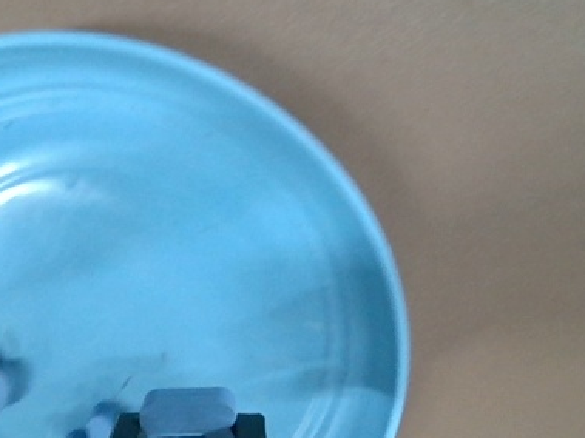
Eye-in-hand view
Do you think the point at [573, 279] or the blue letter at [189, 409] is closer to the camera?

blue letter at [189, 409]

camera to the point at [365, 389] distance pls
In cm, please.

19.1

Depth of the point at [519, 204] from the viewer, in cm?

20.0

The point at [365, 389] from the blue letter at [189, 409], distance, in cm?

6.7

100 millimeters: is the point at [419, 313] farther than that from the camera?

yes

